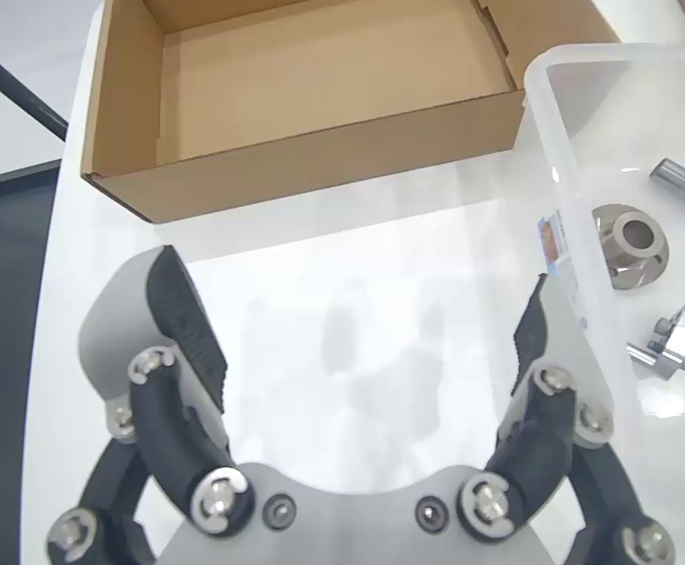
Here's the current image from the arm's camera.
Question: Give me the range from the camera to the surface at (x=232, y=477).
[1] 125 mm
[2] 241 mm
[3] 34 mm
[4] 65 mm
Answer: 4

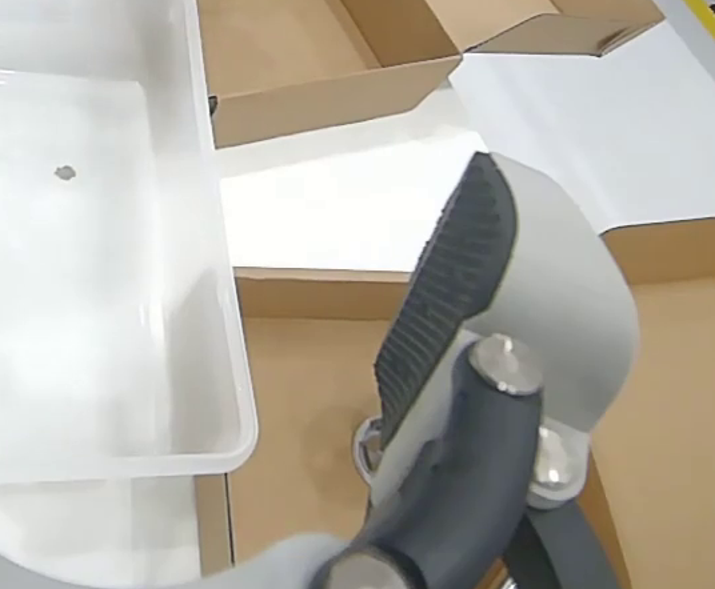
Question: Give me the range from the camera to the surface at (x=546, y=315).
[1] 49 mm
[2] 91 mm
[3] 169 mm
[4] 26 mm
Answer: 2

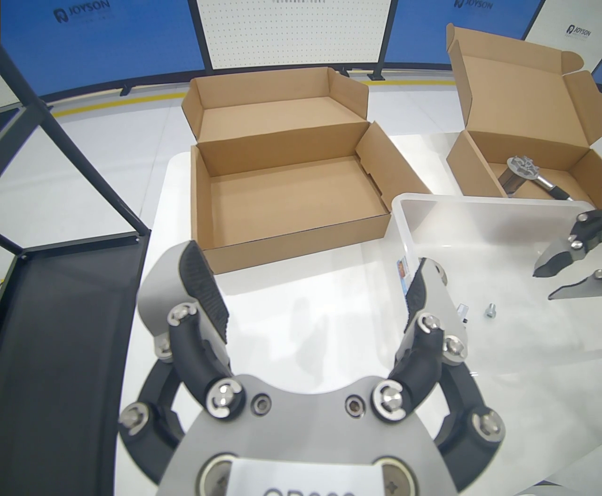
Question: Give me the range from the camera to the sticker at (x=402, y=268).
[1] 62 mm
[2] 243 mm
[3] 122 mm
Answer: 2

